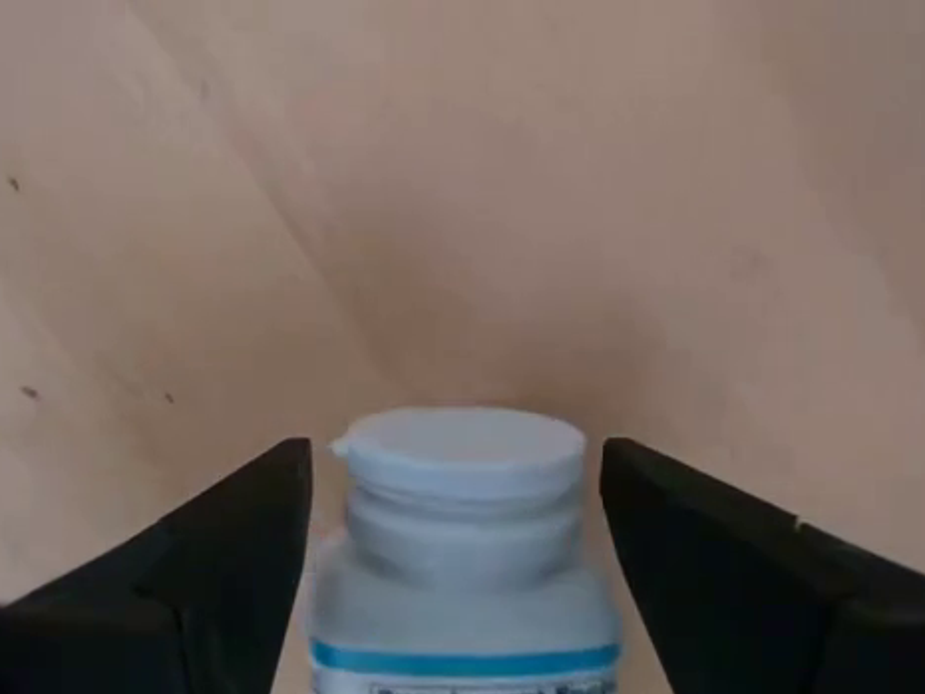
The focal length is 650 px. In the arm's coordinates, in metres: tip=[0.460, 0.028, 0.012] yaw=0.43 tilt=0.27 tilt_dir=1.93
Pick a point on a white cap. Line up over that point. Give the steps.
White cap: at (444, 454)
Spot straight below the gripper: (469, 468)
Gap right in the picture: about -0.005 m
Gap up in the picture: about 0.004 m
Picture right, in the arm's axes = (cos(yaw), sin(yaw)) = (cos(0.43), sin(0.43)) = (0.909, 0.417)
Picture up, in the arm's axes = (-sin(yaw), cos(yaw)) = (-0.417, 0.909)
Move = gap right * picture right + gap up * picture up = -0.005 * (0.909, 0.417) + 0.004 * (-0.417, 0.909) = (-0.006, 0.002) m
Goal = tip + move = (0.460, 0.028) + (-0.006, 0.002) = (0.454, 0.030) m
Distance to move = sqrt((-0.006)^2 + 0.002^2) = 0.006 m
Lined up to begin with (within 0.02 m)? 0.006 < 0.02, so yes
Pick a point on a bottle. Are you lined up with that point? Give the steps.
Bottle: at (462, 607)
Spot straight below the gripper: (469, 468)
Gap right in the picture: about -0.002 m
Gap up in the picture: about -0.018 m
Picture right, in the arm's axes = (cos(yaw), sin(yaw)) = (cos(0.43), sin(0.43)) = (0.909, 0.417)
Picture up, in the arm's axes = (-sin(yaw), cos(yaw)) = (-0.417, 0.909)
Move = gap right * picture right + gap up * picture up = -0.002 * (0.909, 0.417) + (-0.018) * (-0.417, 0.909) = (0.006, -0.017) m
Goal = tip + move = (0.460, 0.028) + (0.006, -0.017) = (0.466, 0.011) m
Distance to move = sqrt(0.006^2 + (-0.017)^2) = 0.018 m
Lined up (within 0.02 m)? 0.018 < 0.02, so yes
